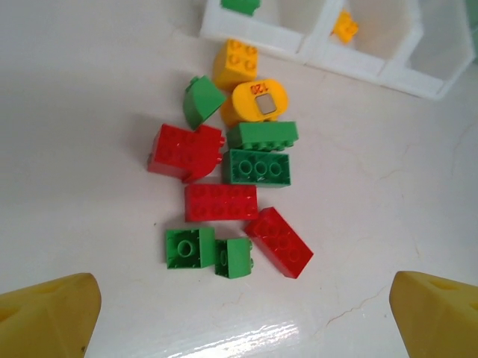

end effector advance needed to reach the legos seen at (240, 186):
16.7 centimetres.
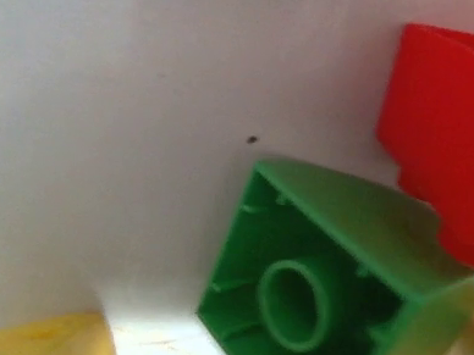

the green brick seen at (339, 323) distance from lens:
6.1 centimetres.
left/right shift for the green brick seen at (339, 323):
Right: 0.9 centimetres.
